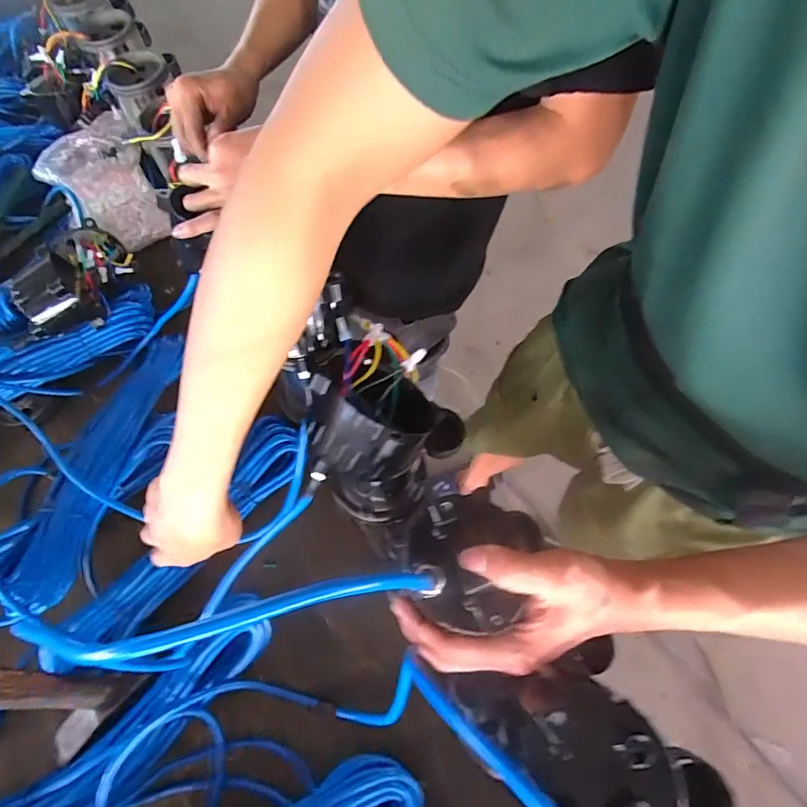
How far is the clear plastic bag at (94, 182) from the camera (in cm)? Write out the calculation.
Opposite edges: (71, 132), (137, 252)
Physical size ≈ 21.4 cm
Size in the image = √((137 - 71)² + (252 - 132)²) = 137 px
Focal length ≈ 470 px
Distance from the camera = focal length × physical size / size in the image = 470 × 21.4 / 137 = 73.4 cm
